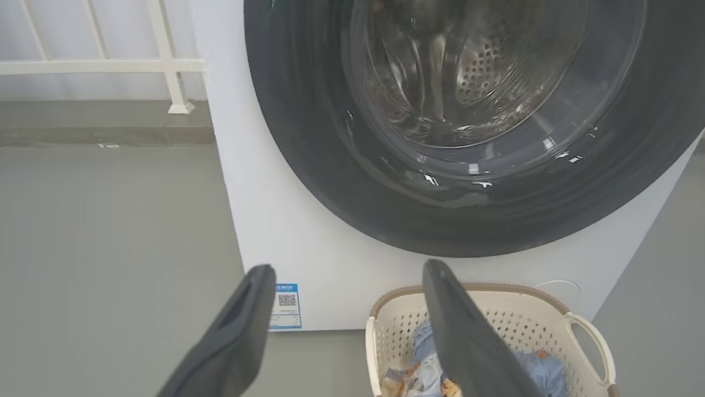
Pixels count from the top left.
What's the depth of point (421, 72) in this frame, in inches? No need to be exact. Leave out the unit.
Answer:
27
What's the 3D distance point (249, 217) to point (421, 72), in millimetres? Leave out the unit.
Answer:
422
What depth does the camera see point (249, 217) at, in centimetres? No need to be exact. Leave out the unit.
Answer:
48
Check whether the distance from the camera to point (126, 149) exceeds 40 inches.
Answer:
Yep.
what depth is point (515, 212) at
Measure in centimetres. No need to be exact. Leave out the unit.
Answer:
45
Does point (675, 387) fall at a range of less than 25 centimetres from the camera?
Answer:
Nope.
